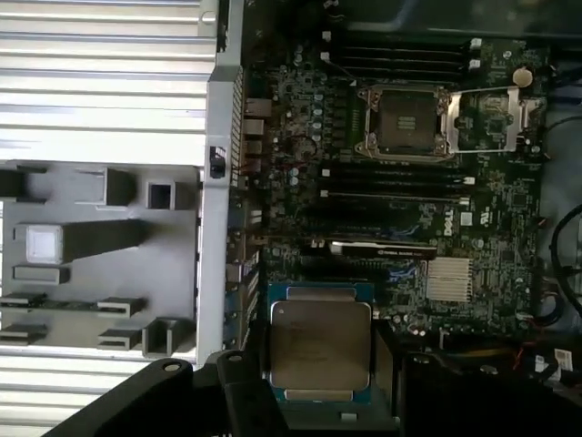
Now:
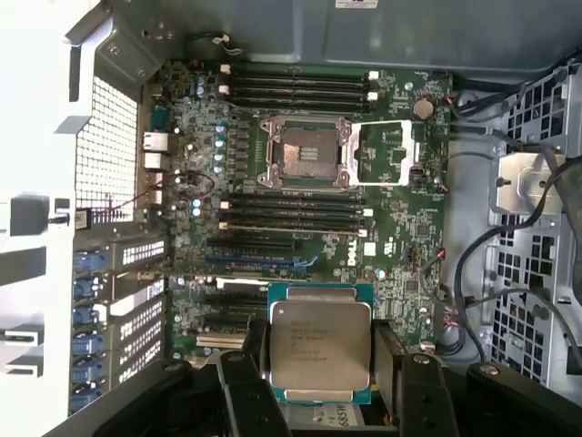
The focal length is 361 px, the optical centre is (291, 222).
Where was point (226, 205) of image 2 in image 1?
[328, 173]
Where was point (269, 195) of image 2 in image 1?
[366, 164]
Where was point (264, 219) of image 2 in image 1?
[361, 189]
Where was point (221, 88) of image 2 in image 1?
[322, 55]
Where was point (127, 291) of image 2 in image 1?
[248, 254]
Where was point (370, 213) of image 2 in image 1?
[471, 181]
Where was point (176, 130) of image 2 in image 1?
[275, 98]
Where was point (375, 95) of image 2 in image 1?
[477, 62]
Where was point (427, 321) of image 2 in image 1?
[527, 291]
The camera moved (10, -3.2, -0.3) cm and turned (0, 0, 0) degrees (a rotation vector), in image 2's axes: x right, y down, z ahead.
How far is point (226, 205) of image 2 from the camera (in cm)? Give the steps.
Same point in image 1: (328, 173)
Lens distortion: small
With the camera's turn undone = (328, 173) rotated by (0, 0, 0) degrees = (328, 173)
Parallax in x = 328 - 226 = 102 px
Pixels from centre = 328 - 291 = 37 px
Depth = (focal length * move right - pixels from centre * move ahead) / parallax = (361 * 10 - 37 * (-0.3)) / 102 = (3610 - (-11.1)) / 102 = 3621.1 / 102 = 35.5 cm
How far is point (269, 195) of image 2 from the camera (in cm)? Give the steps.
Same point in image 1: (366, 164)
Lens distortion: small
With the camera's turn undone = (366, 164) rotated by (0, 0, 0) degrees = (366, 164)
Parallax in x = 366 - 269 = 97 px
Pixels from centre = 366 - 291 = 75 px
Depth = (focal length * move right - pixels from centre * move ahead) / parallax = (361 * 10 - 75 * (-0.3)) / 97 = (3610 - (-22.5)) / 97 = 3632.5 / 97 = 37.4 cm
